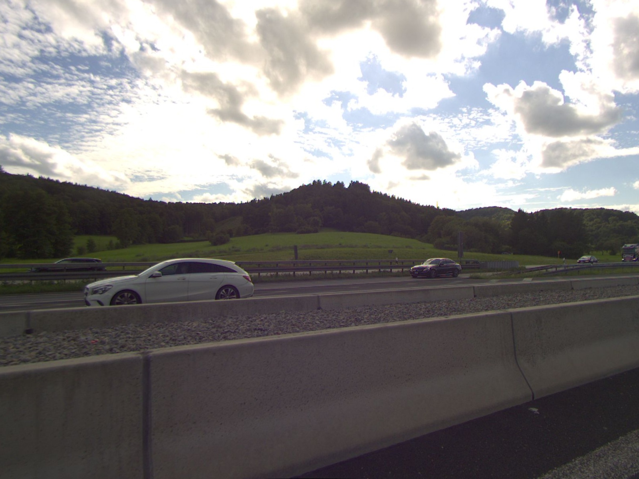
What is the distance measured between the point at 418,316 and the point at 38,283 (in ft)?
63.4

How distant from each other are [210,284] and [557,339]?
29.0 ft

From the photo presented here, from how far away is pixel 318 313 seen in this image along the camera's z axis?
506cm

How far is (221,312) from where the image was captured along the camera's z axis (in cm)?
500

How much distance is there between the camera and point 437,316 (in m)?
4.86

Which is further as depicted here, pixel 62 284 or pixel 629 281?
pixel 62 284

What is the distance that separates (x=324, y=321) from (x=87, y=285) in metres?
18.3

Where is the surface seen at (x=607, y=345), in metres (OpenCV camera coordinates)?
(3.62, 1.27, 4.98)

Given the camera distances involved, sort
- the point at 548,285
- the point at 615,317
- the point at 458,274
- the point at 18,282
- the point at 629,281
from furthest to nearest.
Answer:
the point at 458,274 → the point at 18,282 → the point at 629,281 → the point at 548,285 → the point at 615,317

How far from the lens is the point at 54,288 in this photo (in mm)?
17895

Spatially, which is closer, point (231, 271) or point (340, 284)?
point (231, 271)

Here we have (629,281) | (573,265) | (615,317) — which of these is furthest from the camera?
(573,265)

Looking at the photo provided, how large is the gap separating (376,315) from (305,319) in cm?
91

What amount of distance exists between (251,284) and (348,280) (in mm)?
11256

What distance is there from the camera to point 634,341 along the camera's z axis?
536 centimetres

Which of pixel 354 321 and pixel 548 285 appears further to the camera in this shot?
pixel 548 285

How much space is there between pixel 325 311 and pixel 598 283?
8506 mm

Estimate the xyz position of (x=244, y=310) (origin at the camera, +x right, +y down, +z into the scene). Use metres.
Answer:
(-1.00, 0.91, 5.21)

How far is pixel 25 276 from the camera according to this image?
59.5 ft

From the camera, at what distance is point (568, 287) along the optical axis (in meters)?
8.99

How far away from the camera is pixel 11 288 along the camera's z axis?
17174mm

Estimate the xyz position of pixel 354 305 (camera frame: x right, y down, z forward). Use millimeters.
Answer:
(524, 940, 5835)

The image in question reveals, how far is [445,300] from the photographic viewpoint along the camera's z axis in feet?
21.0
